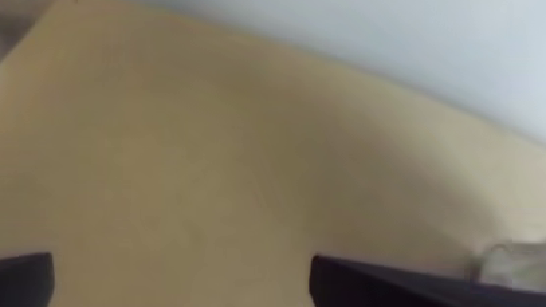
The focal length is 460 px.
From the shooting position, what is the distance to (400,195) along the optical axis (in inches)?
18.21

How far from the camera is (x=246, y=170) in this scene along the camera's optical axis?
1.397ft

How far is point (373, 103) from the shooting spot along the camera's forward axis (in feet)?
1.788

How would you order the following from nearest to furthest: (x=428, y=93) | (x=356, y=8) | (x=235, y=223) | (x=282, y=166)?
(x=235, y=223), (x=282, y=166), (x=356, y=8), (x=428, y=93)

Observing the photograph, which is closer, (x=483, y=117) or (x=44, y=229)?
(x=44, y=229)

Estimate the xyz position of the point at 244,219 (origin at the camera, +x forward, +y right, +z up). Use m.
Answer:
(0.391, -0.023, -0.056)

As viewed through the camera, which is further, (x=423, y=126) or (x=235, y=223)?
(x=423, y=126)

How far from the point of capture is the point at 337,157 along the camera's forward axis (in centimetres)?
46.9

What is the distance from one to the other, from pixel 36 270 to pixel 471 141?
1.855 ft

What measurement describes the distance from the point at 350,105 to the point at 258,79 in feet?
0.364

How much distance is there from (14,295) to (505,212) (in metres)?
0.530

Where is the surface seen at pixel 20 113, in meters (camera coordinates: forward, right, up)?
(0.393, -0.238, 0.039)

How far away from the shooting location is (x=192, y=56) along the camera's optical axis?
1.672ft

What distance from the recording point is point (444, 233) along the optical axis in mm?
446

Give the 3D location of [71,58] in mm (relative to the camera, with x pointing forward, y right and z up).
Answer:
(460, -215, 105)

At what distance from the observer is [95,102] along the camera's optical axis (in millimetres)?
428

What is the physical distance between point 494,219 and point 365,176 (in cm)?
17.0

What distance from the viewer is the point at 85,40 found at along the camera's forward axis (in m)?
0.483

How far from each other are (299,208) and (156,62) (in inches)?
8.88

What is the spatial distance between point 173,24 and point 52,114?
206 mm

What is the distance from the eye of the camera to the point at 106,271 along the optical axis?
32.4cm

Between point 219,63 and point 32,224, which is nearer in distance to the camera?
point 32,224

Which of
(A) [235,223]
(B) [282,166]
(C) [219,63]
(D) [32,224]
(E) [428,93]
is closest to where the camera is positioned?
(D) [32,224]
